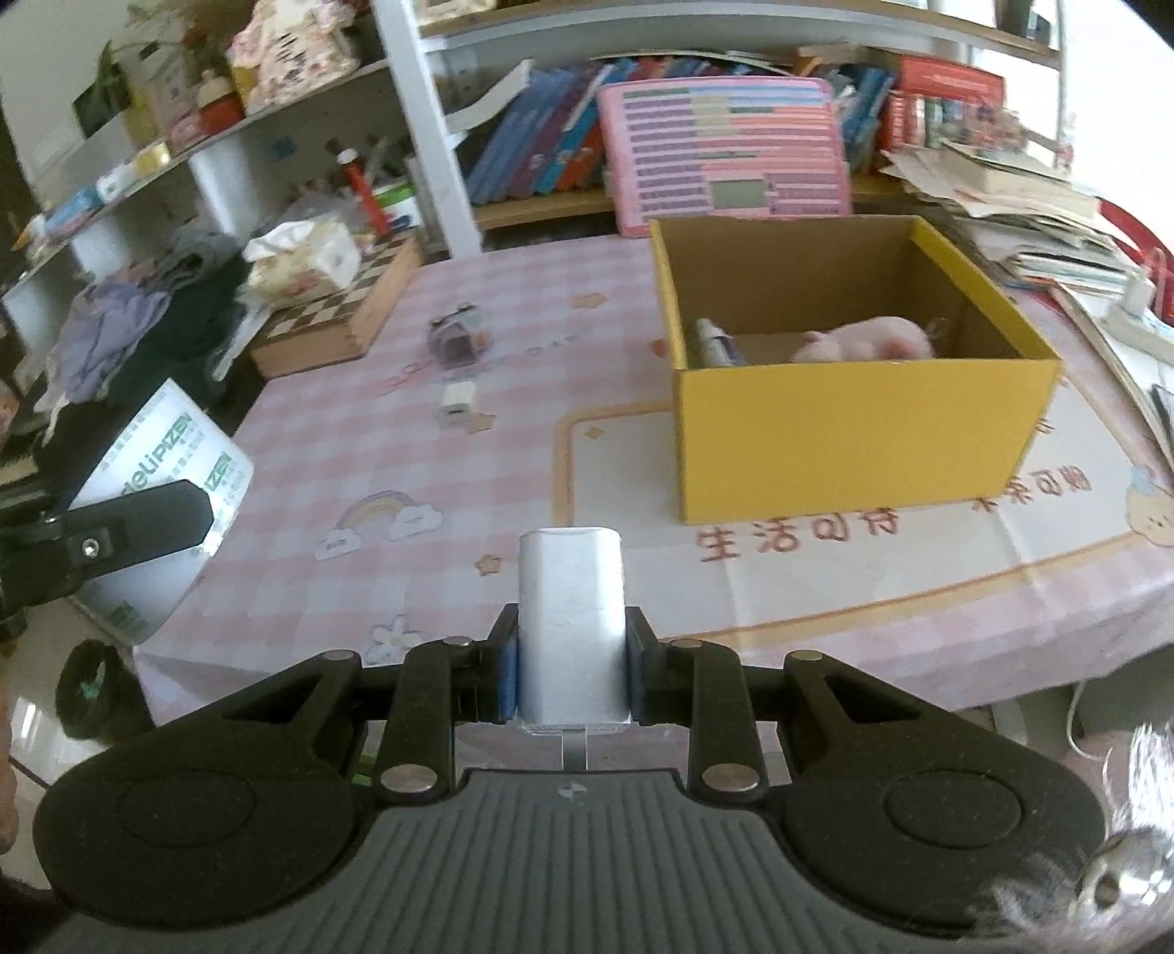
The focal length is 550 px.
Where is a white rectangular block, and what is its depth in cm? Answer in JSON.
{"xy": [571, 617], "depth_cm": 11.4}
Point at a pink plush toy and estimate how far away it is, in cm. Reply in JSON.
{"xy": [874, 342], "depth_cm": 32.3}
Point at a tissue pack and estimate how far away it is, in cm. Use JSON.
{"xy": [305, 261], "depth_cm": 54.5}
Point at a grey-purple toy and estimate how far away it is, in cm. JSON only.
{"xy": [459, 338], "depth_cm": 48.8}
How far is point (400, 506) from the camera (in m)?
0.40
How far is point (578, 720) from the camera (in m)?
0.10
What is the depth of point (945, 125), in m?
0.55
